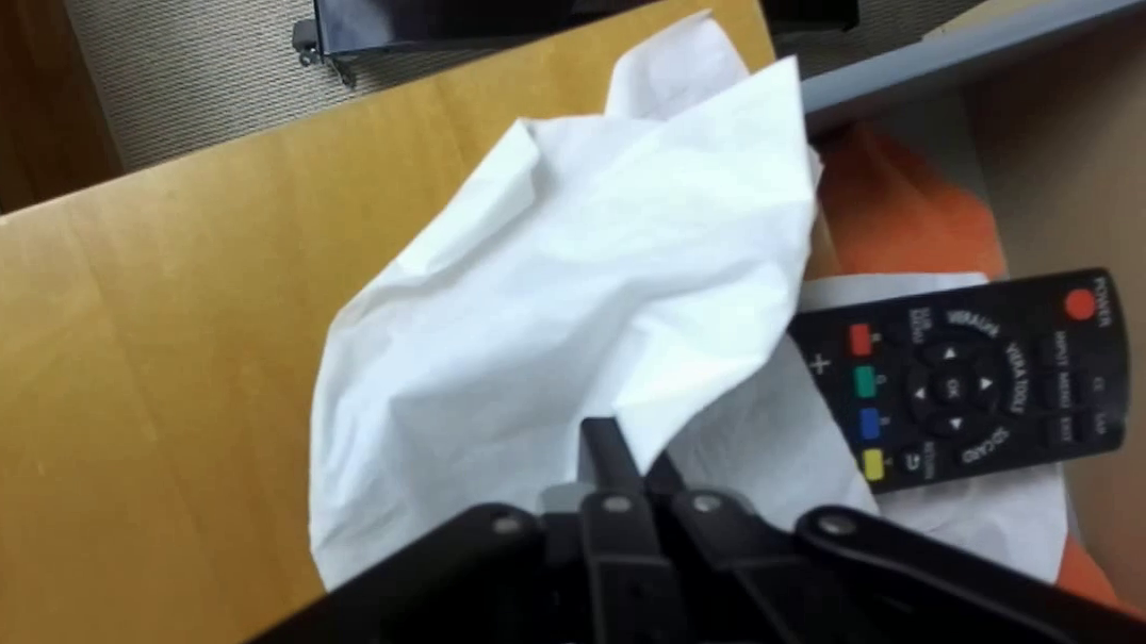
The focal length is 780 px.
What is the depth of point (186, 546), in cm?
20.1
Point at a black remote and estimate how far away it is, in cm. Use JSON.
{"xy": [972, 381], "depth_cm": 20.4}
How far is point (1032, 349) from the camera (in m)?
0.206
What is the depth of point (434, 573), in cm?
10.7
